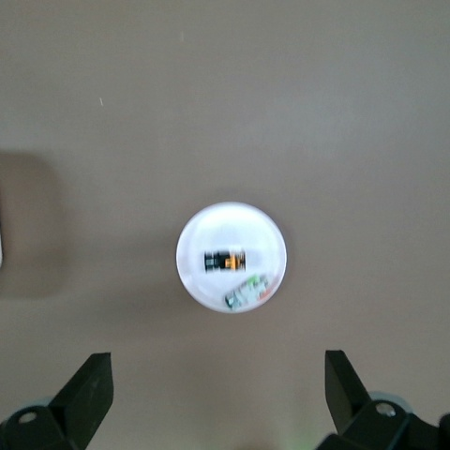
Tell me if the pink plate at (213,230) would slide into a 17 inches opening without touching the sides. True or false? true
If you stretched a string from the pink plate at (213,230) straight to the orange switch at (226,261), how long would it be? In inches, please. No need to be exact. 2
